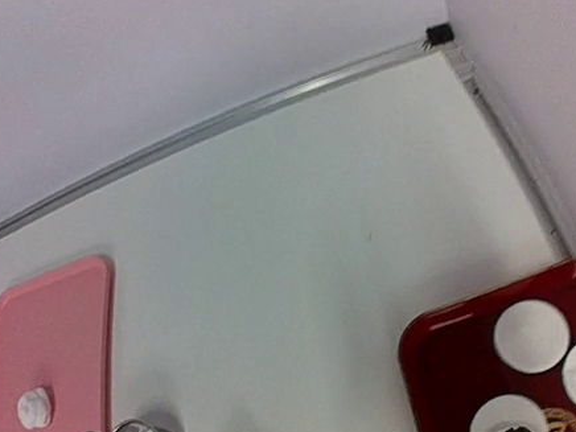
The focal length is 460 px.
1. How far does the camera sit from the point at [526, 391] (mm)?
The camera is 263mm from the point at [526, 391].
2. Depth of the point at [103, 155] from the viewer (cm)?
The depth is 58.8cm.
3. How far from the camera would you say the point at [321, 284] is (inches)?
Somewhere near 14.7in.
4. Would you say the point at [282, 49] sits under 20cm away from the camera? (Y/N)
N
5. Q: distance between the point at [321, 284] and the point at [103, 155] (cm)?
The distance is about 38.0cm.
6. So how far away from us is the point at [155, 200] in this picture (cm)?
The point at [155, 200] sits about 50.5cm away.
